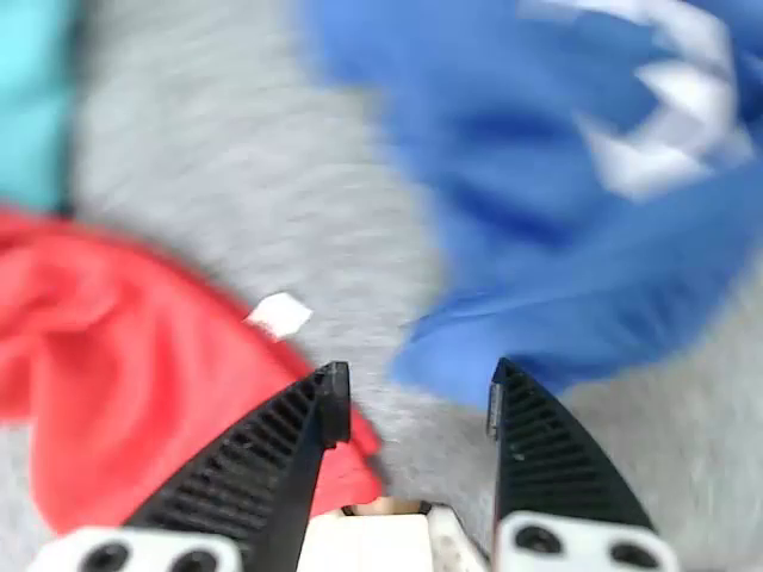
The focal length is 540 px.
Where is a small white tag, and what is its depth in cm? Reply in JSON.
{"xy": [277, 315], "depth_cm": 22.1}
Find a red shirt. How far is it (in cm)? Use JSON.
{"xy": [109, 359], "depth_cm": 23.0}
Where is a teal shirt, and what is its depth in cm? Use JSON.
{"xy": [30, 97], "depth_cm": 18.8}
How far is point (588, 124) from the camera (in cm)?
19.2
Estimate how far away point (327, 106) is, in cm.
19.1
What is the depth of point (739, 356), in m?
0.23
